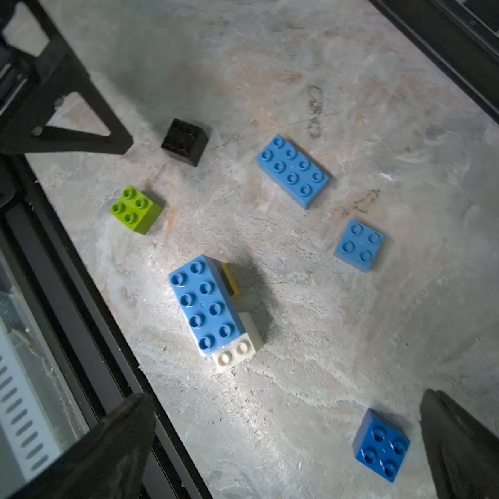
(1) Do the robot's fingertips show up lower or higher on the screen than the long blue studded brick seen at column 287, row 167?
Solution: Lower
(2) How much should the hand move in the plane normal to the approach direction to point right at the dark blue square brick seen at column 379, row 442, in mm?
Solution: Right: 73 mm and down: 133 mm
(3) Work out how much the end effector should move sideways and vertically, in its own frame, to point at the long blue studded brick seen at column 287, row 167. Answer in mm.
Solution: Right: 3 mm and up: 35 mm
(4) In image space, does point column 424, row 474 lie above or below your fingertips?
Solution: Below
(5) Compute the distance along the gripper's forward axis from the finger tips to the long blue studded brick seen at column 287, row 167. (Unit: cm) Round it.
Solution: About 19 cm
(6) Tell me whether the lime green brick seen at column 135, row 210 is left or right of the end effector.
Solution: Left
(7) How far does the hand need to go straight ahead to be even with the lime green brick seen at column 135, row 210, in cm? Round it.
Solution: About 18 cm
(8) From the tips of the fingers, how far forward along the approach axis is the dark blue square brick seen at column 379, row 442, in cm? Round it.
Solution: About 7 cm
